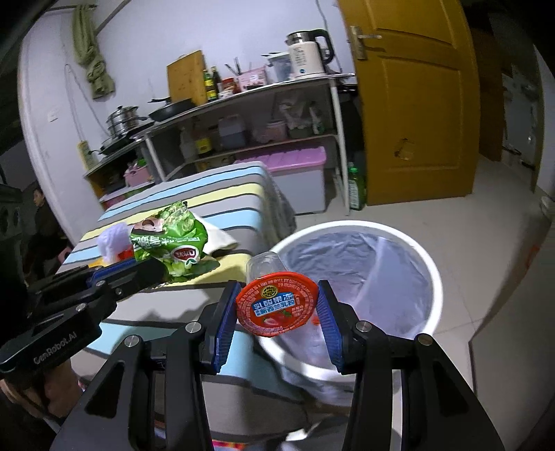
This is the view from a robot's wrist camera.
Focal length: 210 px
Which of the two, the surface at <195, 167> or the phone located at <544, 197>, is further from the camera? I'd need a view that shows the phone, and this one doesn't.
